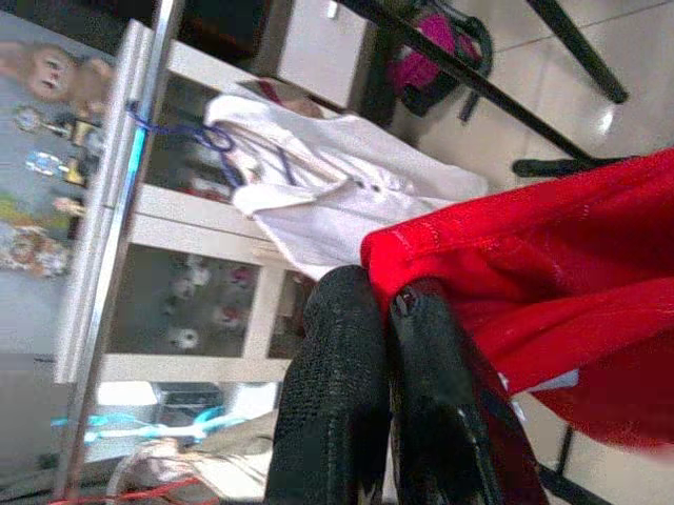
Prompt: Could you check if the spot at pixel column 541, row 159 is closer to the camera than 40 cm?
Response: no

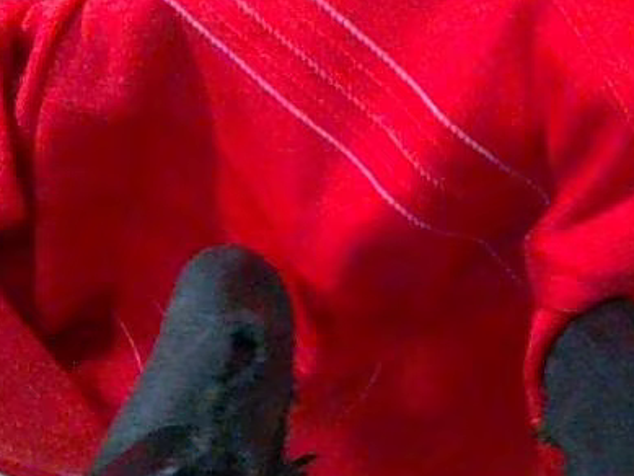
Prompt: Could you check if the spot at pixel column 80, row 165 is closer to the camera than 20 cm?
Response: yes

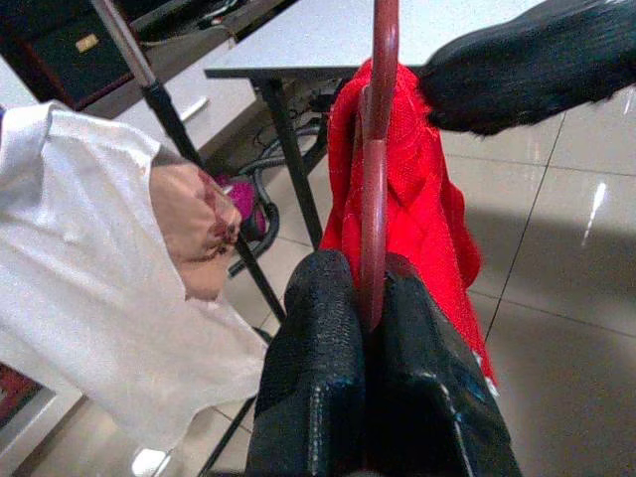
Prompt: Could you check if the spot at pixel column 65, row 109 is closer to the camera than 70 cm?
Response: yes

